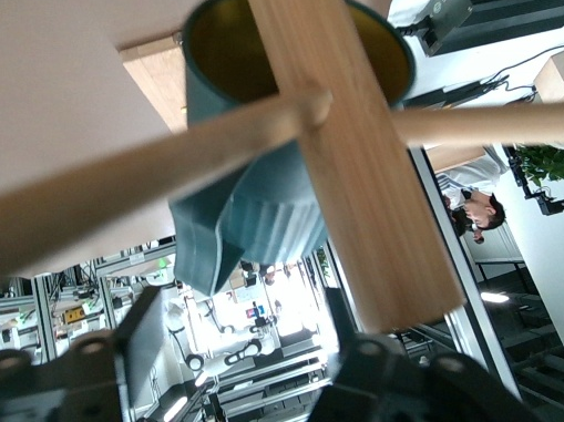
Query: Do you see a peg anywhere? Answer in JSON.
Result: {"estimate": true}
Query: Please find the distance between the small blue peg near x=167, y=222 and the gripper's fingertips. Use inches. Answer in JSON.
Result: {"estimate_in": null}
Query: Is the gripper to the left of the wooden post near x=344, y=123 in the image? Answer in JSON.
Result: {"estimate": true}
